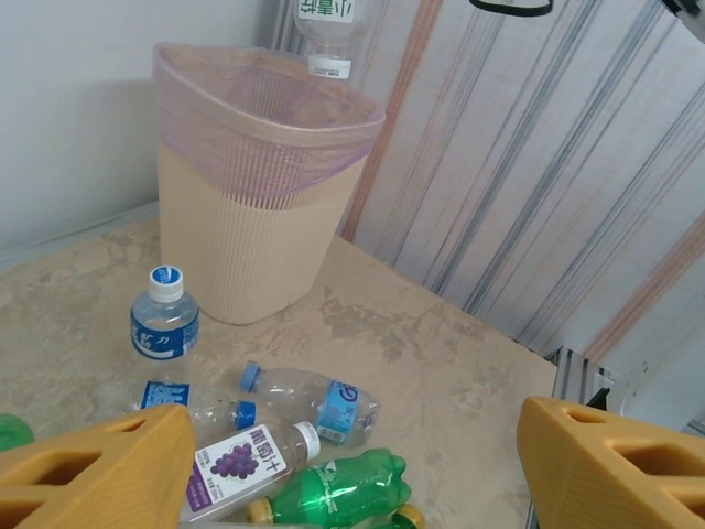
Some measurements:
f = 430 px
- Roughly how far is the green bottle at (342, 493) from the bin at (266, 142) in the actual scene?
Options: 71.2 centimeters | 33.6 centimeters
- 33.6 centimeters
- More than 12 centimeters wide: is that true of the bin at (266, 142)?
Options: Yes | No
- Yes
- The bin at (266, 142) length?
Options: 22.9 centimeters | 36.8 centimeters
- 36.8 centimeters
